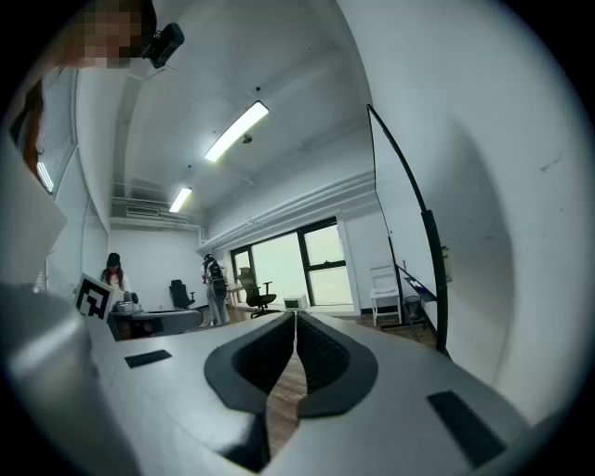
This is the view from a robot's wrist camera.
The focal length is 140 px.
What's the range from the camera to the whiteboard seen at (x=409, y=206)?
The depth of the whiteboard seen at (x=409, y=206) is 1.9 ft.
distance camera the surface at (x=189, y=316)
The surface at (x=189, y=316) has a depth from the camera of 0.5 ft.
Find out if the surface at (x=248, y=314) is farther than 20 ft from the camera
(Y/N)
N
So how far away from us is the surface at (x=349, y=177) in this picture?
The camera sees the surface at (x=349, y=177) at a depth of 5.8 ft.
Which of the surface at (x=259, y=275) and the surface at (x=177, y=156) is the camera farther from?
Depth comparison of the surface at (x=259, y=275) and the surface at (x=177, y=156): the farther is the surface at (x=259, y=275).
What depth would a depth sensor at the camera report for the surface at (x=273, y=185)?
The estimated depth of the surface at (x=273, y=185) from the camera is 9.8 ft.
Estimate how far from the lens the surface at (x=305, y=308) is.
The surface at (x=305, y=308) is at a depth of 9.2 ft.
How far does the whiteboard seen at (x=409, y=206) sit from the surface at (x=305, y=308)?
The whiteboard seen at (x=409, y=206) lies at a distance from the surface at (x=305, y=308) of about 9.0 ft.
